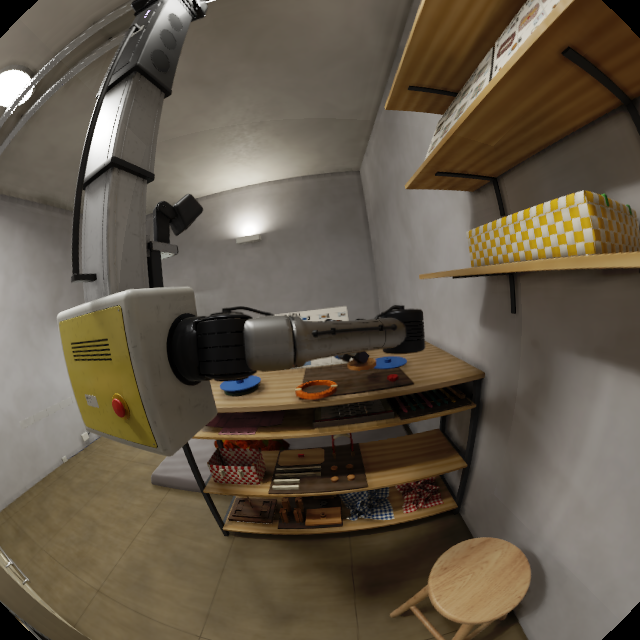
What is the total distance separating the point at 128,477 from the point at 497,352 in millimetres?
2462

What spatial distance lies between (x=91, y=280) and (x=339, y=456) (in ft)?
3.934

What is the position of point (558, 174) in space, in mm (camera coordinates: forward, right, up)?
(338, 550, 335)

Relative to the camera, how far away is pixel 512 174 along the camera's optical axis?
19.67 inches

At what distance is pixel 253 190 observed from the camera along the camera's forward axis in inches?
101.35

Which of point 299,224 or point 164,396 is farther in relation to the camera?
point 299,224

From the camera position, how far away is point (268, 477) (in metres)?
1.017

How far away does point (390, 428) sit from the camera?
181.1 centimetres

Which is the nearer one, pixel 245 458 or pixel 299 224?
pixel 245 458

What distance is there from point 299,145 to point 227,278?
5.195 feet

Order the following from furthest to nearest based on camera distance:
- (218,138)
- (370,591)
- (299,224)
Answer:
(299,224) > (218,138) > (370,591)

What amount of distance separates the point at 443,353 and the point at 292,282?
1873 mm

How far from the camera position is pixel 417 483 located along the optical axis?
45.30 inches

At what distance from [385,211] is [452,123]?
147.0cm

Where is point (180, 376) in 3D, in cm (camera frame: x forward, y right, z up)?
(38.5, -23.7, -9.6)

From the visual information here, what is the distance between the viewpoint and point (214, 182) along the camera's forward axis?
230.5 cm

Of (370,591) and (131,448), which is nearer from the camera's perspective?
(370,591)

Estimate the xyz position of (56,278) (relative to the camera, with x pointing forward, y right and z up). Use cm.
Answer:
(156.9, -263.1, 41.4)

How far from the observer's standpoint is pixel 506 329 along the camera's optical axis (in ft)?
2.226

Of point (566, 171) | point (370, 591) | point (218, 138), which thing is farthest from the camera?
point (218, 138)

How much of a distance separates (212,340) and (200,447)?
1888mm

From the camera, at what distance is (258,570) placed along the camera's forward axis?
752mm

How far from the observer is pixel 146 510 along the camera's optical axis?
104.9 cm
